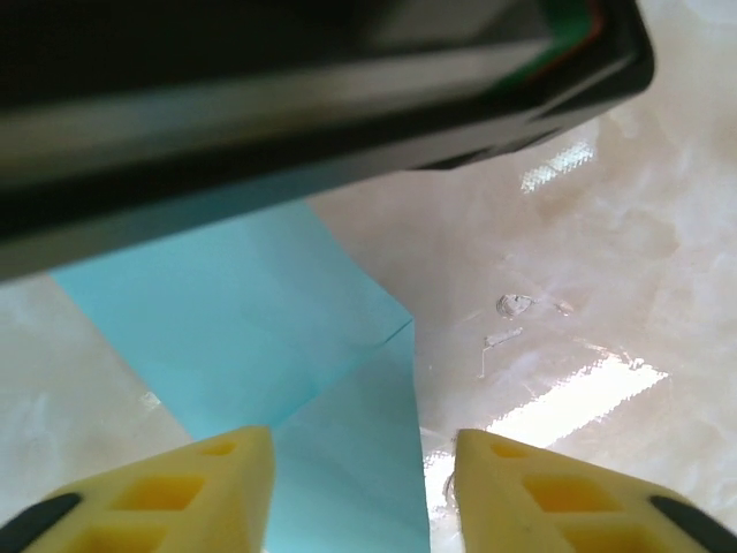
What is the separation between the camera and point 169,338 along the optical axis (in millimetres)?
139

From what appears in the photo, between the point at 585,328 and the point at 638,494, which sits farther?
the point at 585,328

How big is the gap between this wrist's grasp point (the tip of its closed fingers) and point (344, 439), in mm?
49

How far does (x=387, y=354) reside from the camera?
5.39 inches

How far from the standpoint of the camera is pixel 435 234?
0.13 meters

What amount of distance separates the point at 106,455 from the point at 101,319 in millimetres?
43

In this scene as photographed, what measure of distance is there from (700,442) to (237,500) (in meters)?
0.14

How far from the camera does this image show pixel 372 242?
0.441ft

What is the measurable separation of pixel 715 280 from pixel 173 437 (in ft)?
0.55

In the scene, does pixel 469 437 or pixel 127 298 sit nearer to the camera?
pixel 469 437

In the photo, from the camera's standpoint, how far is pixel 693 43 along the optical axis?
5.02 inches

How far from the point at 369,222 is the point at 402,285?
0.02m

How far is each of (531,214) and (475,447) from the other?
78 millimetres

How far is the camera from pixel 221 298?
13.8 centimetres

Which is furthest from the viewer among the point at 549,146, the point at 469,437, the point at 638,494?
the point at 549,146

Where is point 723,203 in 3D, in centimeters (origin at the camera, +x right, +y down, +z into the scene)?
(10.4, -2.2, 12.9)

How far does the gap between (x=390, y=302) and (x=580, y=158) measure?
0.07 meters

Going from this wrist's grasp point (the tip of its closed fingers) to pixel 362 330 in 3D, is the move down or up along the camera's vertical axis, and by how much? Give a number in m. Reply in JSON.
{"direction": "up", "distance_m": 0.019}

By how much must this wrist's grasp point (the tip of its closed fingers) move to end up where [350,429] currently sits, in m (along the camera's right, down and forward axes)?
(-0.004, 0.011, 0.046)

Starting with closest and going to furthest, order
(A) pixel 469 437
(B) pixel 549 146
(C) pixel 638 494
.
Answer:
(C) pixel 638 494 → (A) pixel 469 437 → (B) pixel 549 146

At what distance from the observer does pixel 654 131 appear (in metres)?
0.13

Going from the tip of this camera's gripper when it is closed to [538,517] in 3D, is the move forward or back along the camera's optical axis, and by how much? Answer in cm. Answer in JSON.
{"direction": "back", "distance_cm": 3.6}

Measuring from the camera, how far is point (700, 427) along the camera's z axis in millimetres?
132

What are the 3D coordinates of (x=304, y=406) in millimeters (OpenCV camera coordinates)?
(-17, 39, 140)

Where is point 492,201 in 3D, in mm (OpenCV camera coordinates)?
(38, -23, 132)

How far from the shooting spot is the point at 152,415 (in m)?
0.14

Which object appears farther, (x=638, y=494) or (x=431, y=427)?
(x=431, y=427)
